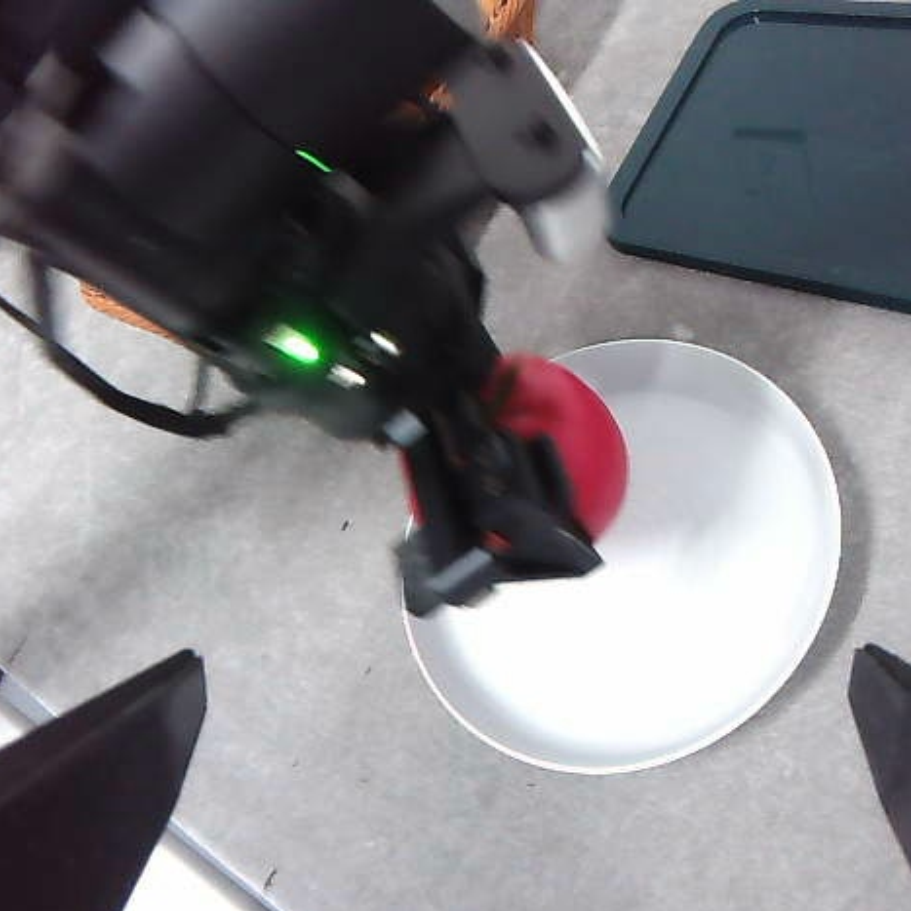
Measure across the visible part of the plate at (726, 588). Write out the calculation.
True size ≈ 18.0 cm
Edges: (529, 763), (761, 374)
Apparent size = √((761 − 529)² + (763 − 374)²) = 453 px
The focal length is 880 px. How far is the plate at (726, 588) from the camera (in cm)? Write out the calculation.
Depth = focal length × true size / apparent size = 880 × 18.0 / 453 = 35.0 cm
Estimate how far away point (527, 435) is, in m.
0.27
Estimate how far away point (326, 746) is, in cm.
38.6
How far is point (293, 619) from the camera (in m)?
0.42
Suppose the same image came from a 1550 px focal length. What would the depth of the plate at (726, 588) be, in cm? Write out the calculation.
Depth = focal length × true size / apparent size = 1550 × 18.0 / 453 = 61.6 cm
